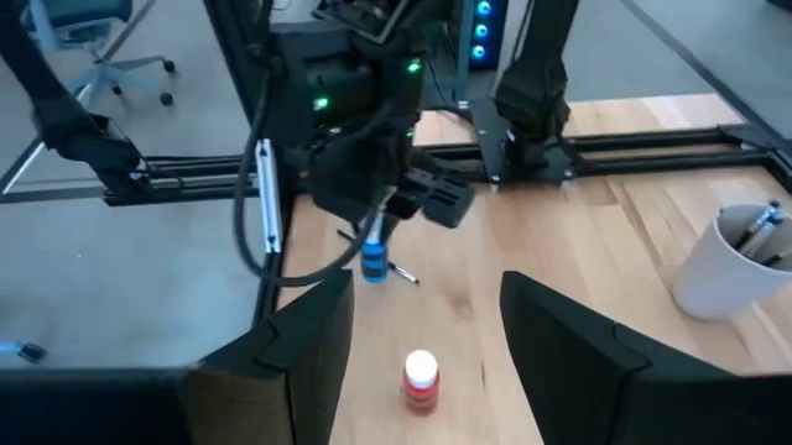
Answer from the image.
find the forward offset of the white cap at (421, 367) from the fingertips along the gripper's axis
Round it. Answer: 7 in
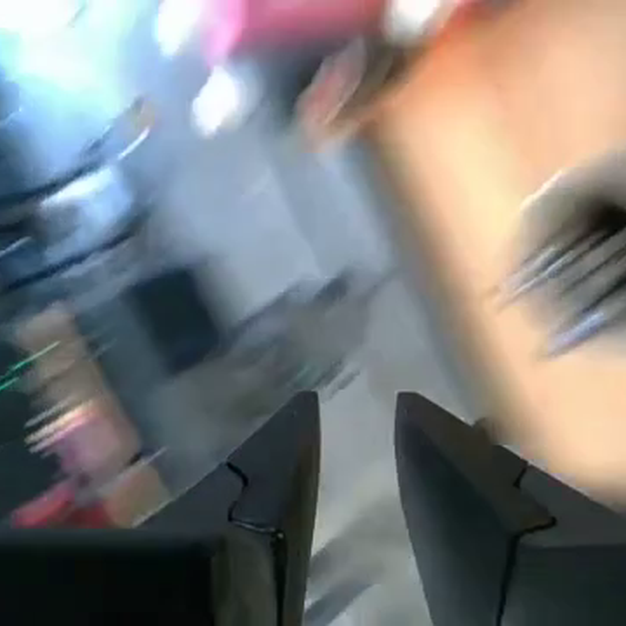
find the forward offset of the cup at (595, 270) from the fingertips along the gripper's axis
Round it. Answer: 7 in
